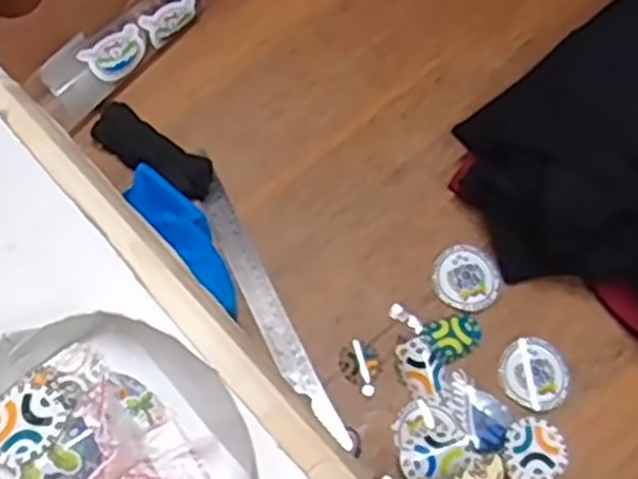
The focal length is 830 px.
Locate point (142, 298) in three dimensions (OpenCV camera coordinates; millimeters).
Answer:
(-124, 41, 584)

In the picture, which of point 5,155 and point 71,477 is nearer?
point 71,477

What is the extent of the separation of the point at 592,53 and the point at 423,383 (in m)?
0.36

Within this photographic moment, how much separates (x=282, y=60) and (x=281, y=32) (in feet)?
0.13

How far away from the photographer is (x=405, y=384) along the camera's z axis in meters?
0.74

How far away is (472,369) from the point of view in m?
0.75

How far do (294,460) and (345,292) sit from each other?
0.25 meters

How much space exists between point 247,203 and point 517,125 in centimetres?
26.3

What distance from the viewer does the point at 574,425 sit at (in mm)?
737

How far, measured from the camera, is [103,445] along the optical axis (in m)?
0.53

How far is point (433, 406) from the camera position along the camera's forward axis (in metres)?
0.73

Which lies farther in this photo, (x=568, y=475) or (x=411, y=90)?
(x=411, y=90)

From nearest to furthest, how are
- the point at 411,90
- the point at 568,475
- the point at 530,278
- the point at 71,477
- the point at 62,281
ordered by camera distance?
1. the point at 71,477
2. the point at 62,281
3. the point at 568,475
4. the point at 530,278
5. the point at 411,90

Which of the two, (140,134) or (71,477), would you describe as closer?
(71,477)

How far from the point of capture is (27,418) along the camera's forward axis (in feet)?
1.73

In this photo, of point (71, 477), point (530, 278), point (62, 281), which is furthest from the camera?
point (530, 278)

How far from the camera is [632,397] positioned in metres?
0.75

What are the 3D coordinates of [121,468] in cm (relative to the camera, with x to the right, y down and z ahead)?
(-12.6, 14.7, 52.7)

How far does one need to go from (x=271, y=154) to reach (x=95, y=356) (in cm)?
33.6

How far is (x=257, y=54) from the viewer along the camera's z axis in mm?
873

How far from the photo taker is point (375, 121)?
0.85 m

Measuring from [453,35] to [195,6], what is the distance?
0.913 ft

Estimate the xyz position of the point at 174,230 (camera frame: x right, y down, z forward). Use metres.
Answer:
(-0.132, -0.008, 0.758)
